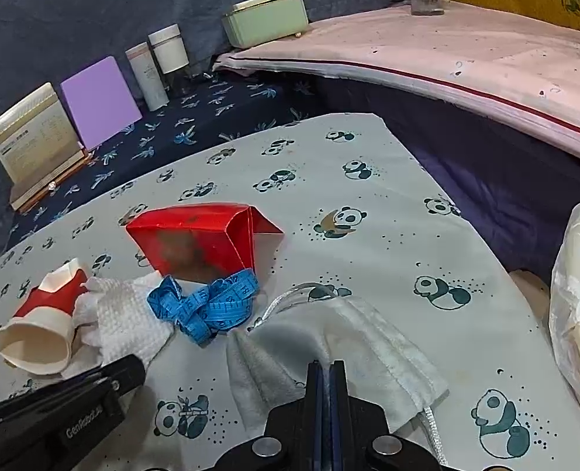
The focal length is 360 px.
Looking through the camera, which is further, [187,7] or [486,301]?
[187,7]

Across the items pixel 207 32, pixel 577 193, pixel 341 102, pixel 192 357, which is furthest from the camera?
pixel 207 32

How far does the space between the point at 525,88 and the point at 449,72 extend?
3.69 inches

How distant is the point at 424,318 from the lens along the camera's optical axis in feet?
0.56

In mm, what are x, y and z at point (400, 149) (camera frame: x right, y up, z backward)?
(99, 81, -317)

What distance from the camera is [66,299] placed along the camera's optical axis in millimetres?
222

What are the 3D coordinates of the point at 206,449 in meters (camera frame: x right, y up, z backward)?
(-0.043, -0.100, -0.149)

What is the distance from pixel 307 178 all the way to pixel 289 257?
0.316ft

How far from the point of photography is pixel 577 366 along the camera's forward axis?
0.380ft

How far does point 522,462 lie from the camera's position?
100 millimetres

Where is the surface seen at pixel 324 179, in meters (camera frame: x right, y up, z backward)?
(0.028, 0.047, -0.299)

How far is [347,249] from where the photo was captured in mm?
226

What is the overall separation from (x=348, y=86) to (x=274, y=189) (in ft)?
1.62

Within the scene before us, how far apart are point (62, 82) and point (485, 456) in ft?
3.53

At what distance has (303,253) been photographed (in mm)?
235

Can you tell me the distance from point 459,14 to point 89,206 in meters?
1.01

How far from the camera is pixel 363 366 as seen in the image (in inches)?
5.08

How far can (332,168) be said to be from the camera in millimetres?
310

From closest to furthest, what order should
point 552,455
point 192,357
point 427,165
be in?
point 552,455, point 192,357, point 427,165

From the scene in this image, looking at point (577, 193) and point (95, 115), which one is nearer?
point (577, 193)

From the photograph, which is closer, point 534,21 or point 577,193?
point 577,193

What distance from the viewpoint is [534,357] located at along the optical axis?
0.13 m

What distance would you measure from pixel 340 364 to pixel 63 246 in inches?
15.37
